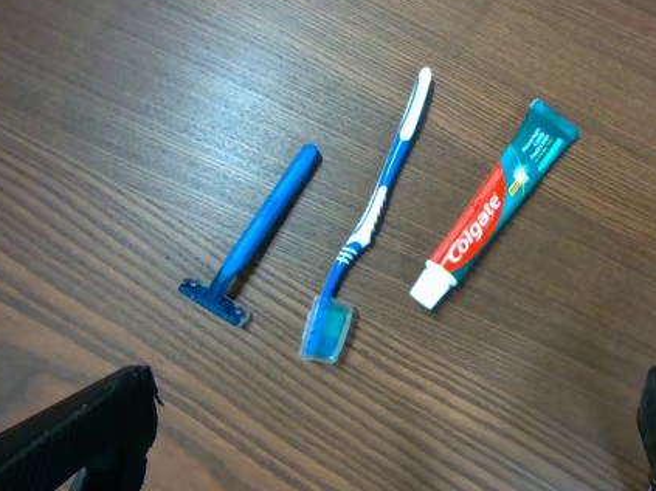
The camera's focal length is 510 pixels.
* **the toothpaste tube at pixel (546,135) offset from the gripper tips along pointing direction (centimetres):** 23
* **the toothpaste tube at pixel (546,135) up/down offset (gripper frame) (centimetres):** down by 2
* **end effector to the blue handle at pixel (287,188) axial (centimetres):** 20
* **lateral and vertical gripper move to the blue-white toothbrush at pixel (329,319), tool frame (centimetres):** left by 4 / down by 11
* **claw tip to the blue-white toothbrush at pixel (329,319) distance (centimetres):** 20
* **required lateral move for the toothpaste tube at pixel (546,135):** right
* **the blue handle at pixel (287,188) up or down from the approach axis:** down
